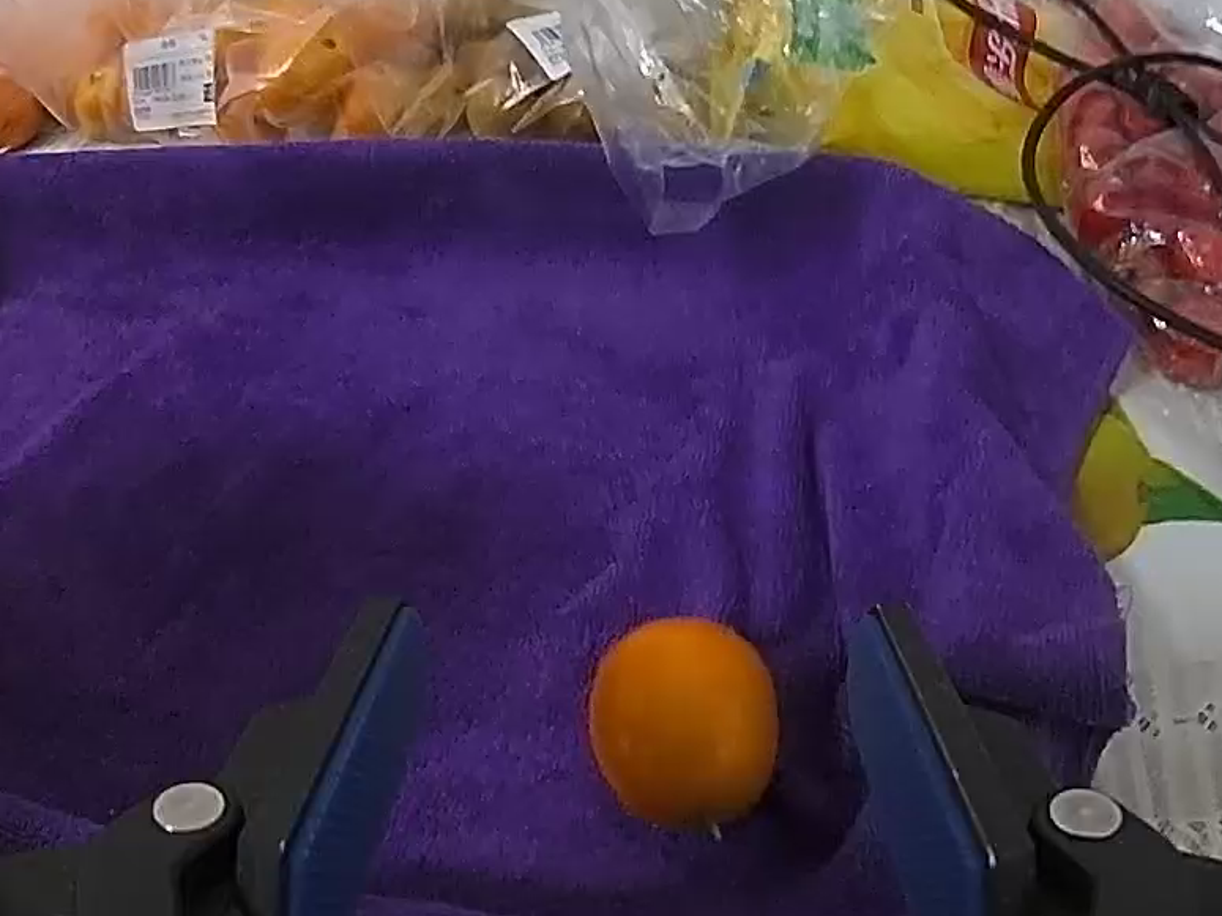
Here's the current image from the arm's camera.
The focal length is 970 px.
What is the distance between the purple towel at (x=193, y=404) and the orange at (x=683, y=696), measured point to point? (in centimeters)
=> 16.0
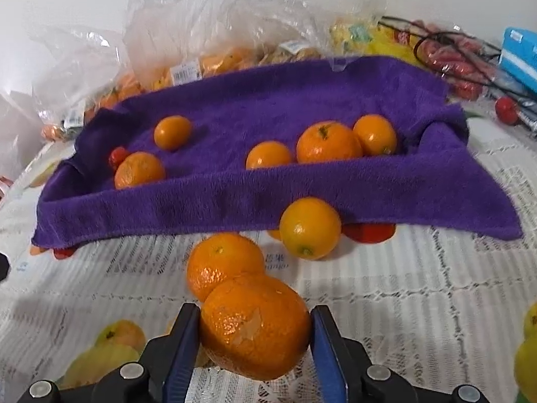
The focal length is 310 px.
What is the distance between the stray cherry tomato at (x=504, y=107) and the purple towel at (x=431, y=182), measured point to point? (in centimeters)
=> 18.2
